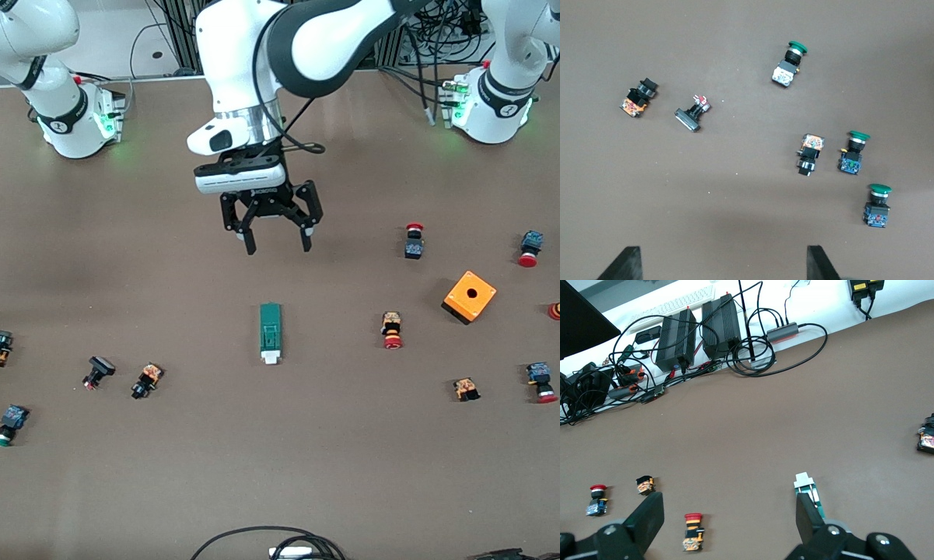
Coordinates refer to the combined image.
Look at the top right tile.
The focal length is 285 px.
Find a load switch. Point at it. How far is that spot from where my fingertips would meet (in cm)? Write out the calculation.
Where the fingertips would meet: pixel (724, 256), depth ≈ 16.4 cm
Load switch: pixel (637, 100), depth ≈ 53.2 cm
Forward = object depth − fingertip depth = 53.2 − 16.4 = 36.8 cm
Right of the fingertips ≈ -18.8 cm
Down from the fingertips ≈ -15.8 cm
Total distance = √(forward² + right² + down²) = √(36.8² + (-18.8)² + (-15.8)²) = 44.2 cm
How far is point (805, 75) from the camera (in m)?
0.538
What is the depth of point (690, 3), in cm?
53.9
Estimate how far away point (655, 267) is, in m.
0.587
